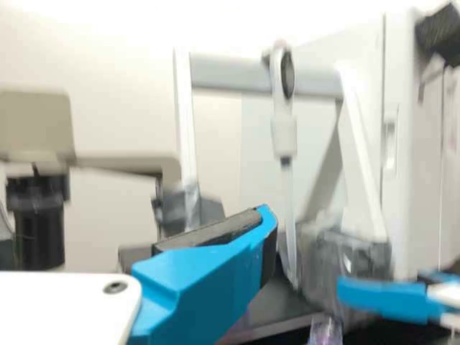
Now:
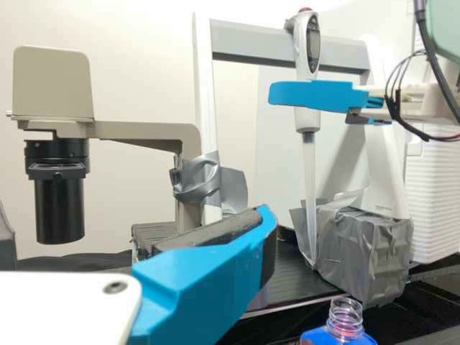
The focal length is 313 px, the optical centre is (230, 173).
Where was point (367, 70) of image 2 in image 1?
[341, 100]
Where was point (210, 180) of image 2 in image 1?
[191, 210]
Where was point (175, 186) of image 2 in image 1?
[156, 216]
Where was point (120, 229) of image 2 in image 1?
[106, 251]
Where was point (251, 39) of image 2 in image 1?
[229, 72]
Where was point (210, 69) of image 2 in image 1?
[190, 103]
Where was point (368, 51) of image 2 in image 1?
[341, 79]
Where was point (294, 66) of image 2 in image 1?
[270, 95]
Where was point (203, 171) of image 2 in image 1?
[183, 201]
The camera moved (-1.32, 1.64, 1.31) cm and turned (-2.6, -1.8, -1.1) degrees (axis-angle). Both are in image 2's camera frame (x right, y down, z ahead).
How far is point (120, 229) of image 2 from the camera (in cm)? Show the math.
Match in image 1: (106, 251)
Lens distortion: small
With the camera's turn undone = (106, 251) rotated by (2.6, 1.8, 1.1) degrees = (117, 233)
Disparity in y = 233 - 229 = 4 px, too small to triangulate
Depth ~ 106.8 cm
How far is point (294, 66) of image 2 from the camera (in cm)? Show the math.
Match in image 1: (270, 95)
Lens distortion: small
With the camera's turn undone = (270, 95) rotated by (2.6, 1.8, 1.1) degrees = (282, 80)
Disparity in y = 80 - 66 = 14 px
Pixels from centre = 80 - 173 = -93 px
Depth = (focal length * move down - pixels from centre * move ahead) / disparity = (313 * 1.64 - (-93) * 1.31) / 14 = (513.32 - (-121.83)) / 14 = 635.15 / 14 = 45.4 cm
